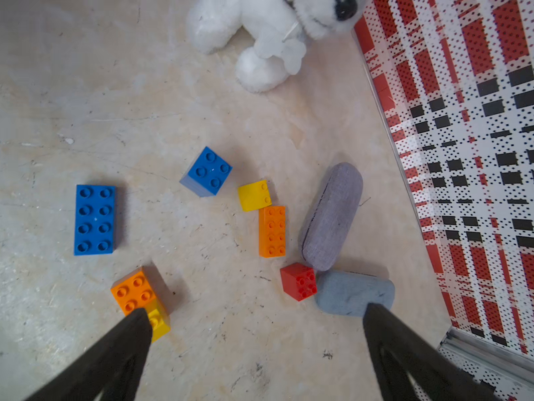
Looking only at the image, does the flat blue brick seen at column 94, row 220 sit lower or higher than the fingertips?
The flat blue brick seen at column 94, row 220 is higher in the image.
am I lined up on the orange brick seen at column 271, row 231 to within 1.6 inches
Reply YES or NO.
NO
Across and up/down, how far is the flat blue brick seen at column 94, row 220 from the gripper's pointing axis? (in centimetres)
The alignment correction needed for the flat blue brick seen at column 94, row 220 in the tool frame is 15.9 centimetres to the left and 3.0 centimetres down.
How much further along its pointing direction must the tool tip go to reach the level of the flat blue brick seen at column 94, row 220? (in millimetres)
Ignoring sideways offset, the flat blue brick seen at column 94, row 220 is ahead of the fingertips along the tool axis by 124 millimetres.
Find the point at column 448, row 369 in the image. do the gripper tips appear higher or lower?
In the image, the gripper tips appear higher than the point at column 448, row 369.
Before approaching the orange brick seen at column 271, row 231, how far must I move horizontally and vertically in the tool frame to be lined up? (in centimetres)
The in-plane displacement from the gripper axis to the orange brick seen at column 271, row 231 amounts to 2.1 centimetres to the right and 8.3 centimetres down.
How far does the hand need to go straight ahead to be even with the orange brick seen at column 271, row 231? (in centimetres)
The approach-axis offset between the TCP and the orange brick seen at column 271, row 231 is 18.7 centimetres.
